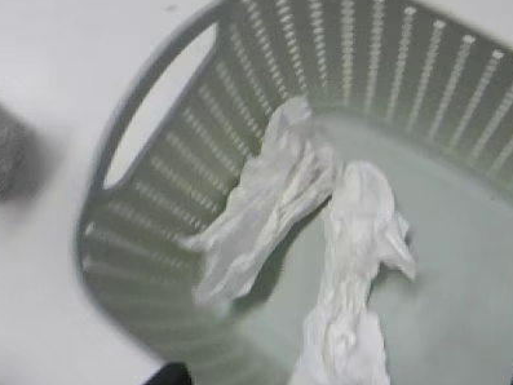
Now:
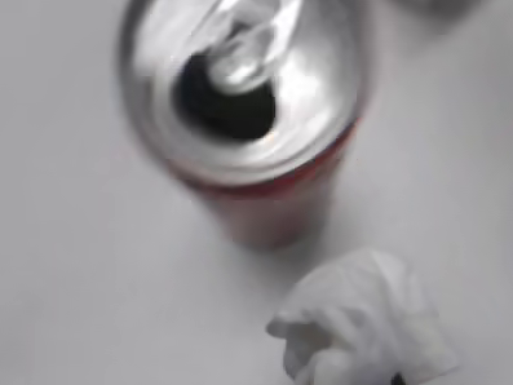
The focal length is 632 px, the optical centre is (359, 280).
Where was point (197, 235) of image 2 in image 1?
out of view
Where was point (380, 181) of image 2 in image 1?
out of view
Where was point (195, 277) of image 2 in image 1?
out of view
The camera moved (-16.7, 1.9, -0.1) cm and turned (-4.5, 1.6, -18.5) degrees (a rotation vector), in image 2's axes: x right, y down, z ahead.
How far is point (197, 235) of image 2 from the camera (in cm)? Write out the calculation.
Match in image 1: out of view, so can't triangulate
Depth by eye ≈ 27.1 cm
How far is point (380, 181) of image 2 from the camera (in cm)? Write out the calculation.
Match in image 1: out of view, so can't triangulate
Depth by eye ≈ 27.2 cm
